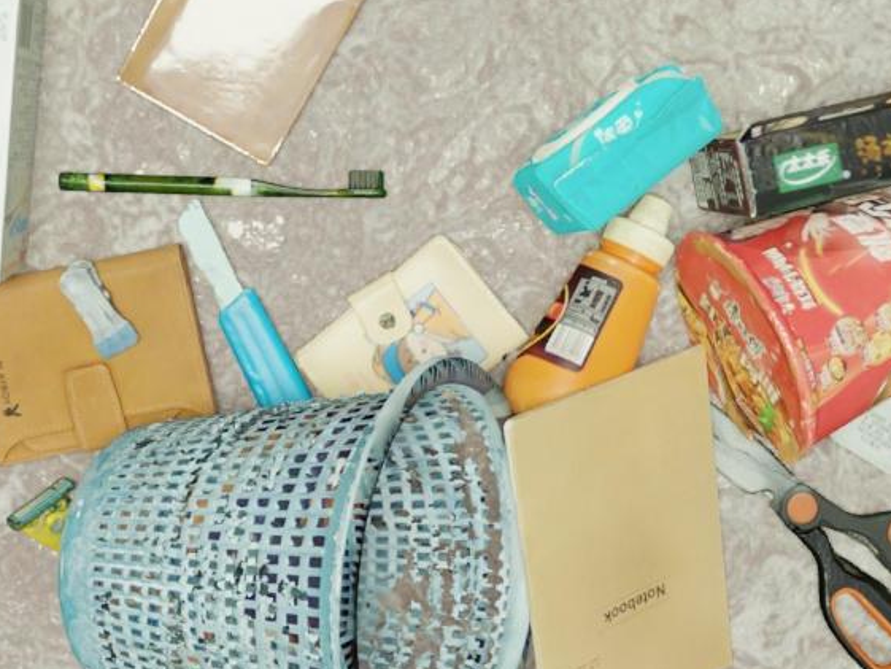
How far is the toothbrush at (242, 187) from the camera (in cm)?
82.8
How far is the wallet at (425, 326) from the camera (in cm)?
84.4
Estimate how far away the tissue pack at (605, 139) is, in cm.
77.9
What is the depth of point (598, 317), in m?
0.80
